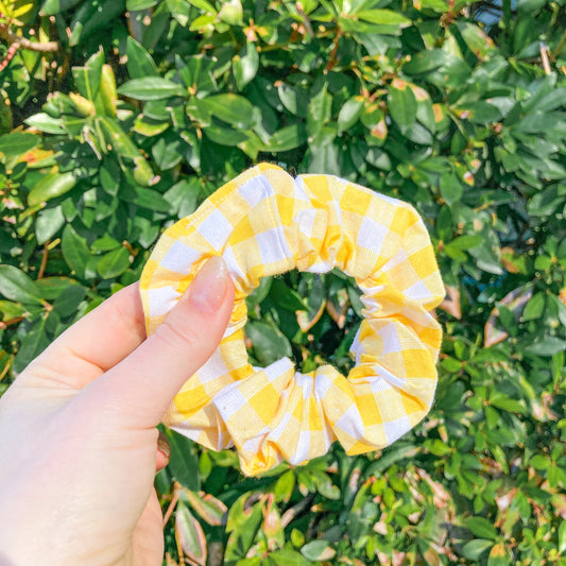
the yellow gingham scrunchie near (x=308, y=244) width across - 106mm.
